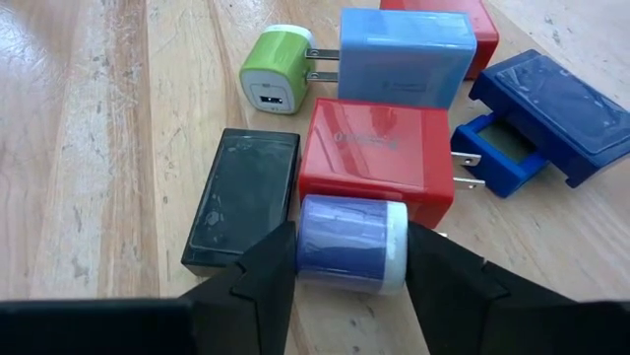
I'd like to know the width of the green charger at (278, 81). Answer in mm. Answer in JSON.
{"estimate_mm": 30}

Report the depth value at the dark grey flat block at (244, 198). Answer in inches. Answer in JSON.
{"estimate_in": 4.8}

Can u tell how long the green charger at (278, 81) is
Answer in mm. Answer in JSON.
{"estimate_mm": 44}

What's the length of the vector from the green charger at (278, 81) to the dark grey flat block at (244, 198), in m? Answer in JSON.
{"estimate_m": 0.059}

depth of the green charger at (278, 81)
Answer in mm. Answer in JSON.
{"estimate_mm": 147}

